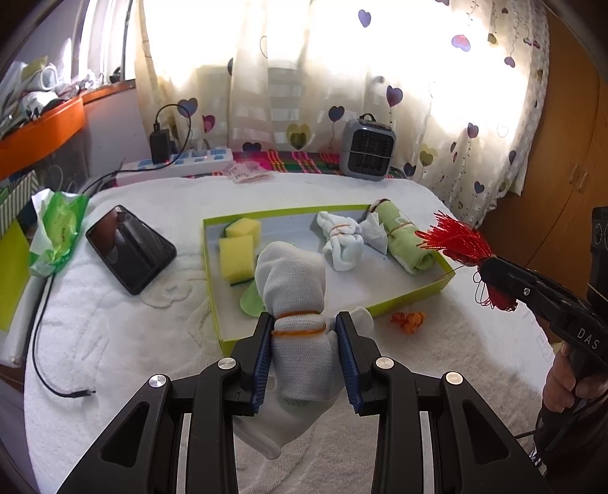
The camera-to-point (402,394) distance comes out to 60 mm.
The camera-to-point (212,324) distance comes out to 198 mm.
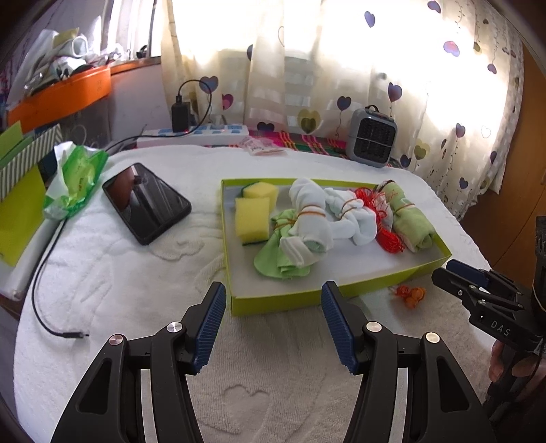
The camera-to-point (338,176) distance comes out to 358 mm.
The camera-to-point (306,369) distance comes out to 135 mm.
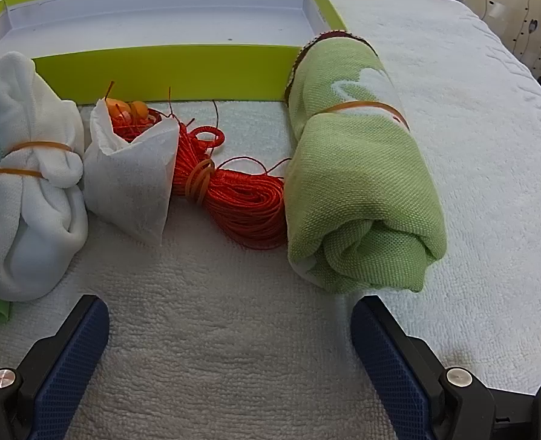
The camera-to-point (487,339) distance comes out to 116 mm.
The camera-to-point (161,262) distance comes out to 127 mm.
